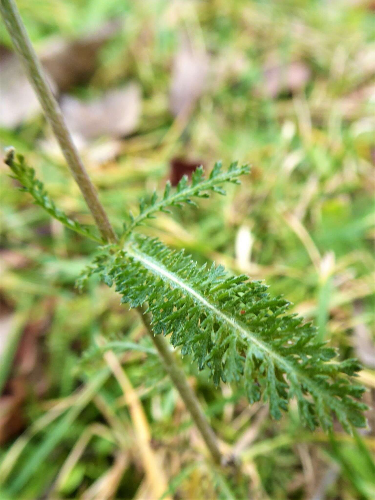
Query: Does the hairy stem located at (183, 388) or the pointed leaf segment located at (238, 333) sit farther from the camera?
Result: The hairy stem
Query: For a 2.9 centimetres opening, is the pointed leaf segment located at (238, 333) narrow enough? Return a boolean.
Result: True
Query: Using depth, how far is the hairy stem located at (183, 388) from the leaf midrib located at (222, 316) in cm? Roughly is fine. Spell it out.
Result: Three centimetres
